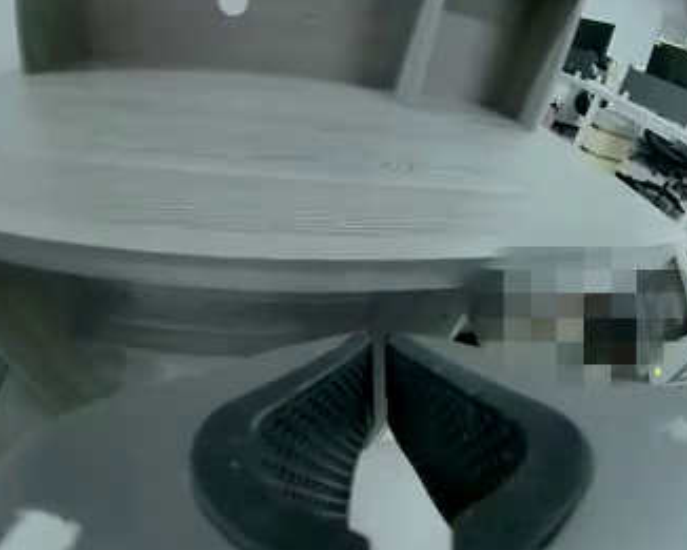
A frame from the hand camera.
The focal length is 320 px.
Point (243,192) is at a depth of twenty-two centimetres.
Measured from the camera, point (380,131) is thirty-five centimetres away.
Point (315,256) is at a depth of nineteen centimetres.
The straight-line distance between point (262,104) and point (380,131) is fifteen centimetres.
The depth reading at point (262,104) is thirty-five centimetres.
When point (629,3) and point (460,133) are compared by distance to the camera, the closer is point (460,133).
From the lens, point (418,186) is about twenty-seven centimetres away.
